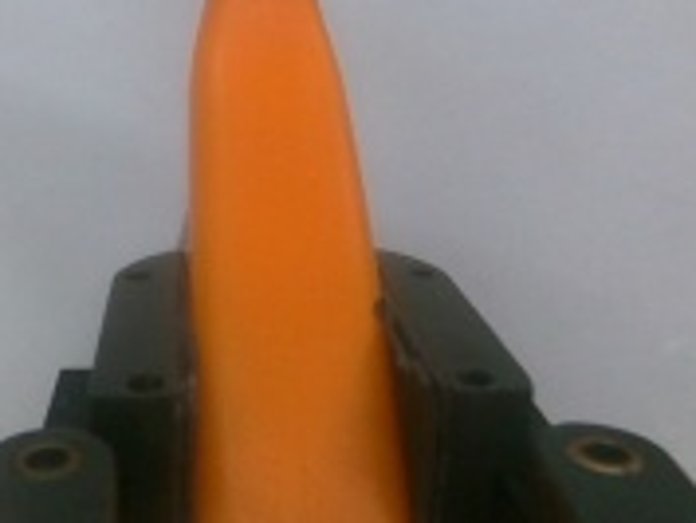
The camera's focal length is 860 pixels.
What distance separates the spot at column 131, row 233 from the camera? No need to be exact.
The camera is separated from the spot at column 131, row 233 by 19 centimetres.
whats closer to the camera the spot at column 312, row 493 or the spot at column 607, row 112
In the depth comparison of the spot at column 312, row 493 and the spot at column 607, row 112, the closer one is the spot at column 312, row 493.
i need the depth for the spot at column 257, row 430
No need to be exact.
The z-distance from the camera to the spot at column 257, row 430 is 8 centimetres.
